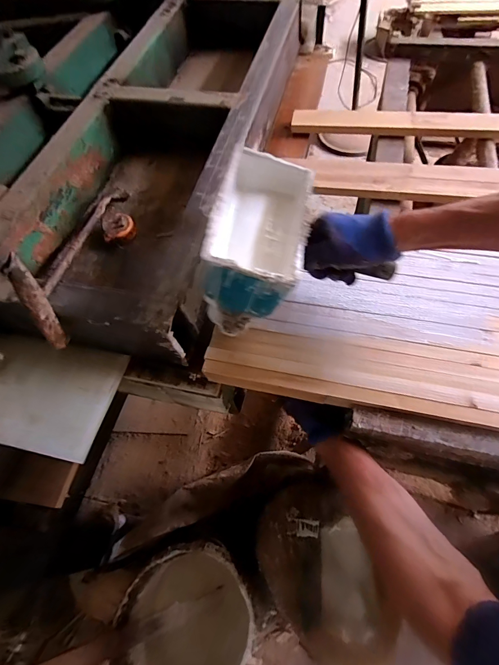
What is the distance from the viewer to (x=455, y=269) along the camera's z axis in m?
0.475

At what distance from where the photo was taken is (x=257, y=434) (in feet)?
4.187

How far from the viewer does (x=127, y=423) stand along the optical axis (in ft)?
4.421

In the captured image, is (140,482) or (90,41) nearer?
(90,41)

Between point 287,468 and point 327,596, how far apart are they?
1.028ft

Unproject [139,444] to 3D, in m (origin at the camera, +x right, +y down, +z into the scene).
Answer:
(-0.434, 0.448, 1.323)

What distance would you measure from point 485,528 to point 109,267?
4.494 ft

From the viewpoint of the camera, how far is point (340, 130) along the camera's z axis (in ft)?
2.431

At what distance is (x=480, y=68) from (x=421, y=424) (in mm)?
999

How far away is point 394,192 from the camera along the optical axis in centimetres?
61.7

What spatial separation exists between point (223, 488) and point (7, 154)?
94.9 centimetres

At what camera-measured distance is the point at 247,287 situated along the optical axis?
34.9 cm

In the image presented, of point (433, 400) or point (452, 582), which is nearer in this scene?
point (452, 582)

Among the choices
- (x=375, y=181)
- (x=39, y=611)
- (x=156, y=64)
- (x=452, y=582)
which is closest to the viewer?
(x=452, y=582)

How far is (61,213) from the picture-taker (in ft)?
2.021

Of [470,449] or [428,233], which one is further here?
[470,449]

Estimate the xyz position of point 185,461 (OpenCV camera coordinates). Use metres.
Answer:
(-0.237, 0.492, 1.250)

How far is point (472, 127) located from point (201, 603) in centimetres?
129.0

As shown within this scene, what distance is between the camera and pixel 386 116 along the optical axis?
2.366 ft

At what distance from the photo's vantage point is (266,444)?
1260 millimetres

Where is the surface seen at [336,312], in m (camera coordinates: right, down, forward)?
(0.127, -0.028, 0.465)

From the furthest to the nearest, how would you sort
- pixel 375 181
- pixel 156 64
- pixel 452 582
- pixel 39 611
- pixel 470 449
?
pixel 39 611 > pixel 156 64 > pixel 375 181 > pixel 470 449 > pixel 452 582

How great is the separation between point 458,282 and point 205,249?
0.377m
